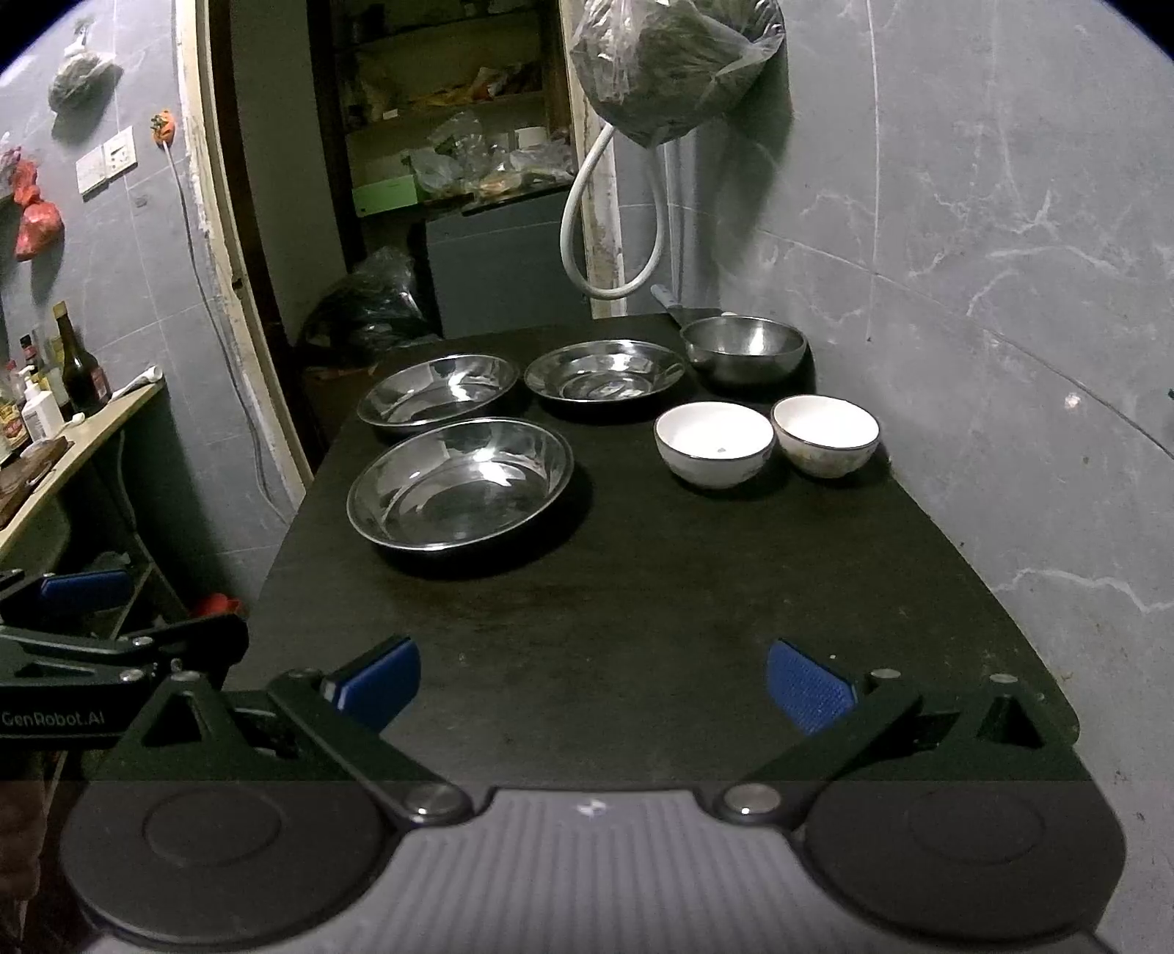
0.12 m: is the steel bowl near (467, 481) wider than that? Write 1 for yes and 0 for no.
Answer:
1
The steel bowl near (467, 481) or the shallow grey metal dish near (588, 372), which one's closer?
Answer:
the steel bowl
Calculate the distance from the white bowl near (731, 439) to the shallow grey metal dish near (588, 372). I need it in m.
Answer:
roughly 0.215 m
